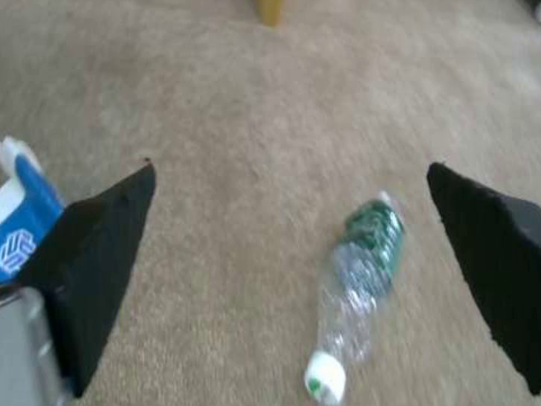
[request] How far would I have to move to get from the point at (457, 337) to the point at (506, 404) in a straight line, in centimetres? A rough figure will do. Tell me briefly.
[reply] 6 cm or so.
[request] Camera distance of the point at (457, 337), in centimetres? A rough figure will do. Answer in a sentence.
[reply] It's 38 cm away.
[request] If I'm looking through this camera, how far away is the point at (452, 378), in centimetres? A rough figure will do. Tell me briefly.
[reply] 35 cm or so.
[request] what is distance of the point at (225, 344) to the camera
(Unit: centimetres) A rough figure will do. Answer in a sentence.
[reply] The point at (225, 344) sits about 31 cm away.
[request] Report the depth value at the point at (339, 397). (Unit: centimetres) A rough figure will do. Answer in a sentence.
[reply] It's roughly 30 cm from the lens.
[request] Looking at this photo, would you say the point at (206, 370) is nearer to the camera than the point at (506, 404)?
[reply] Yes.
